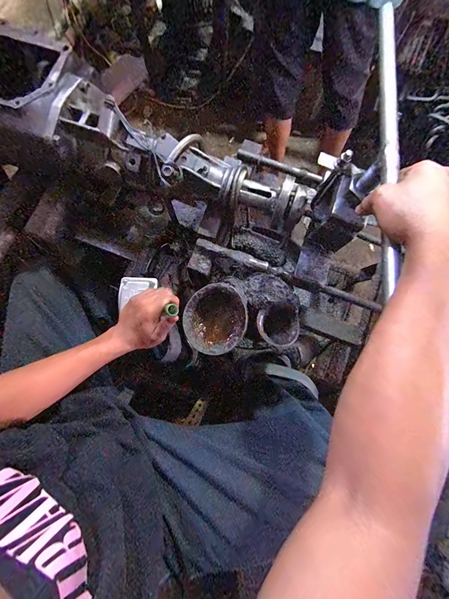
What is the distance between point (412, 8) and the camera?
0.962 metres

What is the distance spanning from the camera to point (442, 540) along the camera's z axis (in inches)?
31.17

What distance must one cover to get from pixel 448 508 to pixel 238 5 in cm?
193.8

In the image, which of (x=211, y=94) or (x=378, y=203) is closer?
(x=378, y=203)

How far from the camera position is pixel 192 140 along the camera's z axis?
0.445 meters

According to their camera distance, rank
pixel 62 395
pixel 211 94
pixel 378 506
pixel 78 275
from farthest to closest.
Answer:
1. pixel 211 94
2. pixel 78 275
3. pixel 62 395
4. pixel 378 506

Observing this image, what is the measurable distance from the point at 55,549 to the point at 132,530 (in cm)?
22.3

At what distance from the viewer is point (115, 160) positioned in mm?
454

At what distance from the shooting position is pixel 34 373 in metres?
0.410

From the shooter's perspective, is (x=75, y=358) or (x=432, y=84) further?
(x=432, y=84)

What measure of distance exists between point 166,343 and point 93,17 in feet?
6.362

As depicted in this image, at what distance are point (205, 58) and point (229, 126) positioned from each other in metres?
0.326

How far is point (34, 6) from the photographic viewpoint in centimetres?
131.3

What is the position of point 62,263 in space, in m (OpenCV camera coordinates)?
(-0.362, -0.079, 0.603)

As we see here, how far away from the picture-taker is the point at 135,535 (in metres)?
0.398

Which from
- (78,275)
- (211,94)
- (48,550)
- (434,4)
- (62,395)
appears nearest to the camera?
(48,550)

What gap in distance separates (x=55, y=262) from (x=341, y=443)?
633mm

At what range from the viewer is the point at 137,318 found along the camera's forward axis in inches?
18.26

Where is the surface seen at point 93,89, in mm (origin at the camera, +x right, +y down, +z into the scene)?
(-224, -359, 461)

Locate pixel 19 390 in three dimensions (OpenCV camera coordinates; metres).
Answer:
(-0.299, 0.133, 0.393)

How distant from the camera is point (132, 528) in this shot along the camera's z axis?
1.318ft

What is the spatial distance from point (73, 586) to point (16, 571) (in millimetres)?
44
